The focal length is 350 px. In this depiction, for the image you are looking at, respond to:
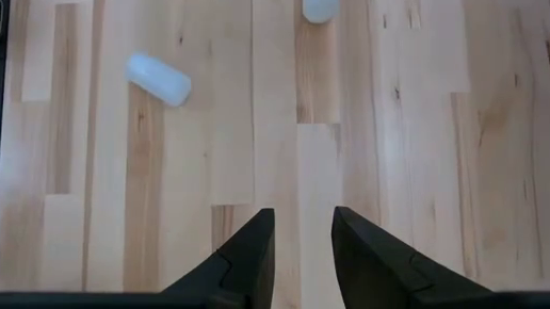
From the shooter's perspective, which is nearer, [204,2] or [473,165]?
[473,165]

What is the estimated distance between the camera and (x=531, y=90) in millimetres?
345

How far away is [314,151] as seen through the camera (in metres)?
0.35

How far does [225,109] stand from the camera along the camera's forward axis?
36.0cm

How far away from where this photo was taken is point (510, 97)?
0.34 meters

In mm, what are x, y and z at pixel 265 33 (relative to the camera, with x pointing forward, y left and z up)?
(369, 10, 128)

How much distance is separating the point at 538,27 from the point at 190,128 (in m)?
0.37

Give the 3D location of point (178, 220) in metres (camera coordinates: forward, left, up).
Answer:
(0.346, 0.098, -0.066)

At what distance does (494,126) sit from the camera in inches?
13.47

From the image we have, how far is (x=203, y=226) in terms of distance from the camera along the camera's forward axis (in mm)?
344

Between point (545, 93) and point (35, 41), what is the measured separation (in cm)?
54.1

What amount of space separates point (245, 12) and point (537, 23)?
29.9 cm

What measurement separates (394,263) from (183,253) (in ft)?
1.00

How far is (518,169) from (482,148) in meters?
0.04

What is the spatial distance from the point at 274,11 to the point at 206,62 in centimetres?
9.1

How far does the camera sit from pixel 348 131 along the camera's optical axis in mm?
350

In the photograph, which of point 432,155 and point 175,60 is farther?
point 175,60

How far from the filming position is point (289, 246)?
336mm

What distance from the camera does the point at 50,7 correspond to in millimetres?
388

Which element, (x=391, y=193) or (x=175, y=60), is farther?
(x=175, y=60)

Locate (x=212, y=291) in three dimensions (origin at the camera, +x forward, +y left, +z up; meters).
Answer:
(0.058, 0.011, -0.023)
